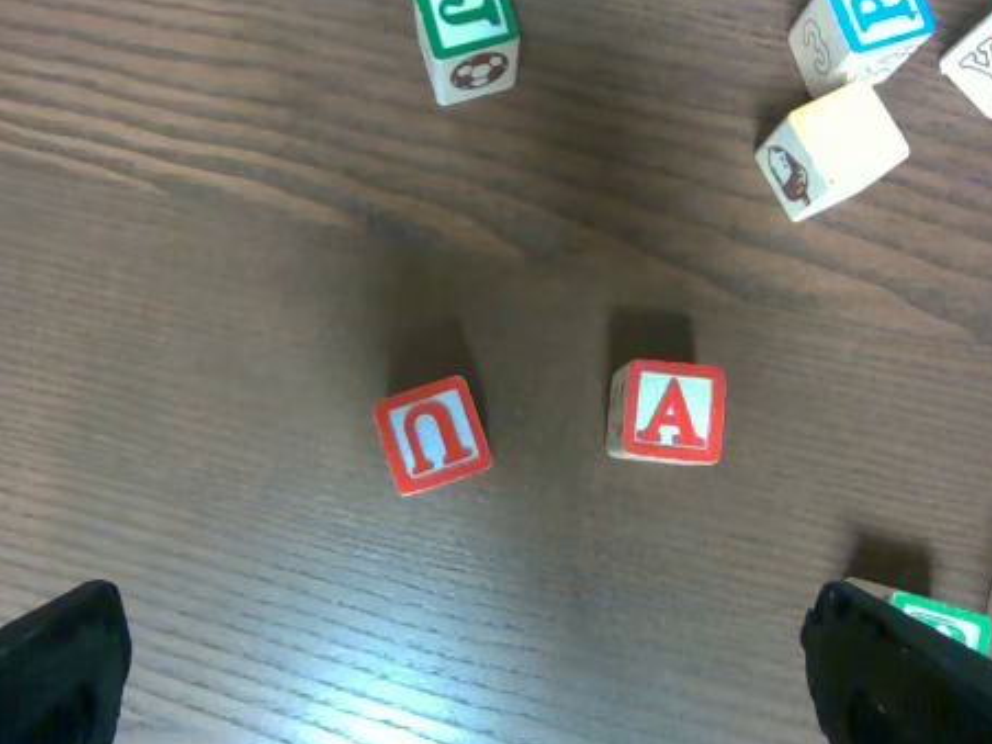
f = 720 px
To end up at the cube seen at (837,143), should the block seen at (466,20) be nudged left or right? Right.
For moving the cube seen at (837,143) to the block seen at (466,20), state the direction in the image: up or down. Up.
